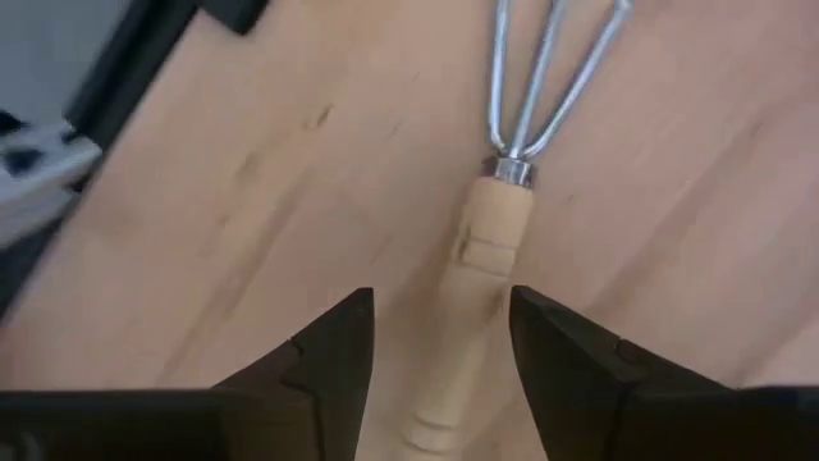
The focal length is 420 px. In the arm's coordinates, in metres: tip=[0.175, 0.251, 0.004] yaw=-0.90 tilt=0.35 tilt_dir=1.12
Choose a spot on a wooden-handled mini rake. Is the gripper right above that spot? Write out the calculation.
Wooden-handled mini rake: at (476, 277)
Going straight down, the gripper lands at: (448, 295)
Gap right in the image: about 0.008 m
Gap up in the image: about 0.005 m
Image right, in the arm's axes = (cos(yaw), sin(yaw)) = (cos(-0.90), sin(-0.90)) = (0.622, -0.783)
Image up, in the arm's axes = (-sin(yaw), cos(yaw)) = (0.783, 0.622)
Move = gap right * image right + gap up * image up = 0.008 * (0.622, -0.783) + 0.005 * (0.783, 0.622) = (0.009, -0.003) m
Target = tip + move = (0.175, 0.251) + (0.009, -0.003) = (0.184, 0.248) m
Length of the move = sqrt(0.009^2 + (-0.003)^2) = 0.009 m
Lined up (within 0.02 m)? 0.009 < 0.02, so yes
